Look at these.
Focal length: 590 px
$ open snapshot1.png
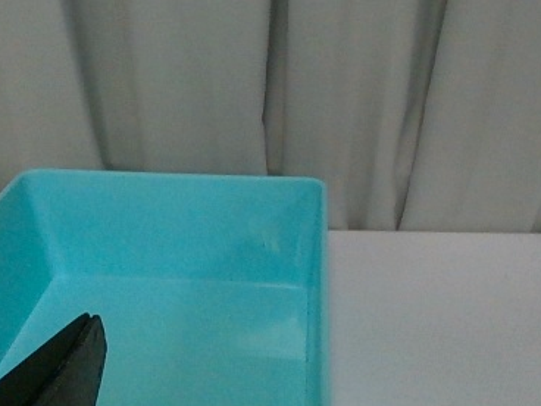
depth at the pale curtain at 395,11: 0.436 metres
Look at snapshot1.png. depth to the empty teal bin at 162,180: 0.455 metres
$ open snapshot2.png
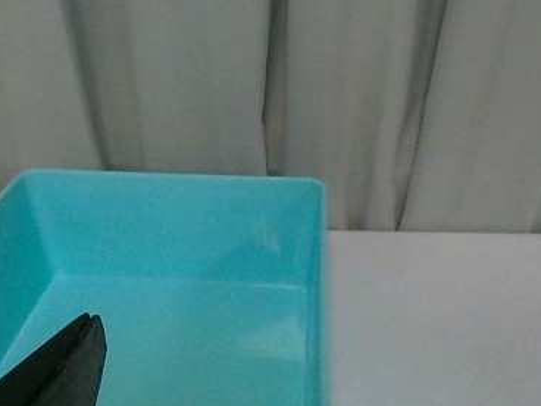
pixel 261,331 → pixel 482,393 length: 0.166 metres
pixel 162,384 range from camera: 0.412 metres
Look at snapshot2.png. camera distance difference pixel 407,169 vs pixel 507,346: 0.085 metres
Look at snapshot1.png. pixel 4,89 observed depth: 0.489 metres
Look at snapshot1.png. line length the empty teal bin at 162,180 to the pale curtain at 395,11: 0.219 metres
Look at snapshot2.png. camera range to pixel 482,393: 0.409 metres
